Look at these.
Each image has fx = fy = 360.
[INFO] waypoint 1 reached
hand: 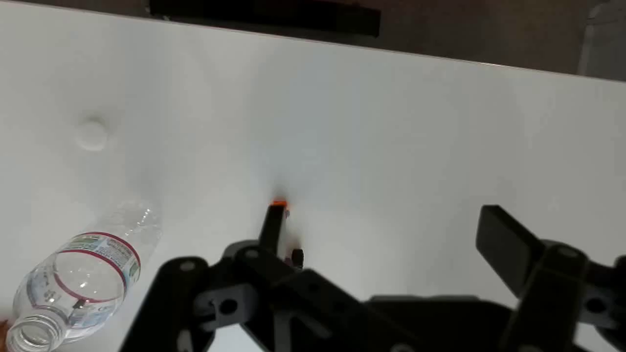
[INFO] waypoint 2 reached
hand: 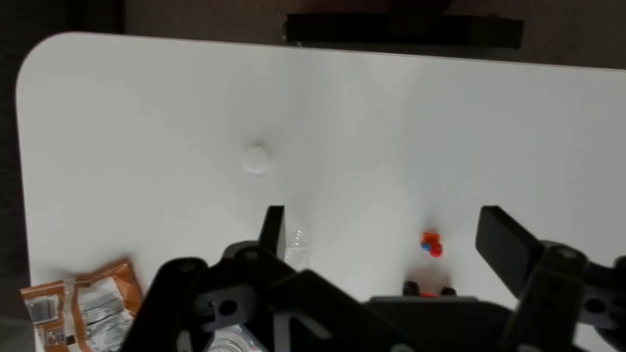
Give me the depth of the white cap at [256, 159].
about 393 mm
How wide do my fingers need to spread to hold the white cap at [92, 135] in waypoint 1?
about 30 mm
